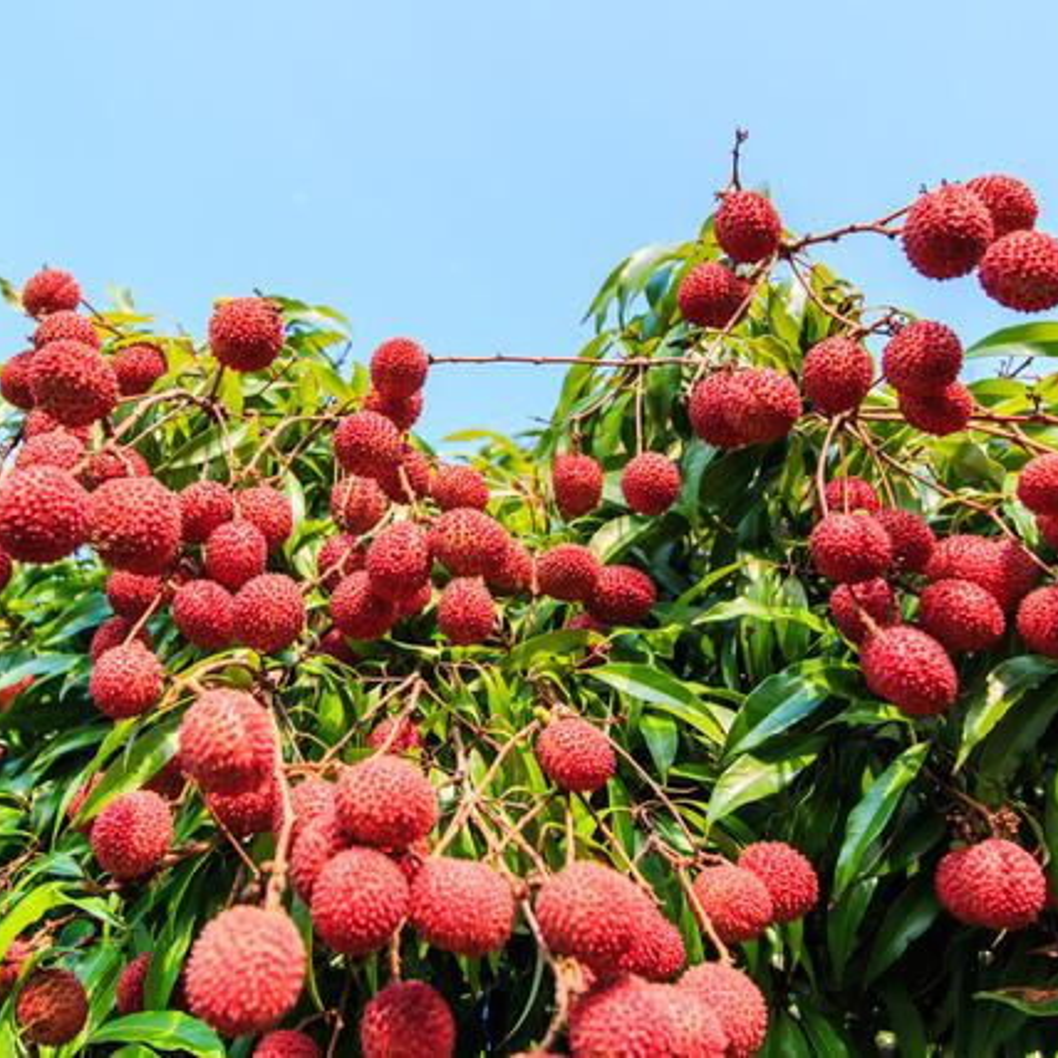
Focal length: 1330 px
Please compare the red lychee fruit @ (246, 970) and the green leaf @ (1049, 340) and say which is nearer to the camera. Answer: red lychee fruit
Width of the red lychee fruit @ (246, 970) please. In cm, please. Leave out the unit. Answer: 3.5
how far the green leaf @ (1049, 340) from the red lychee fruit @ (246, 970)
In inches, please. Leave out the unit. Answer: 18.6
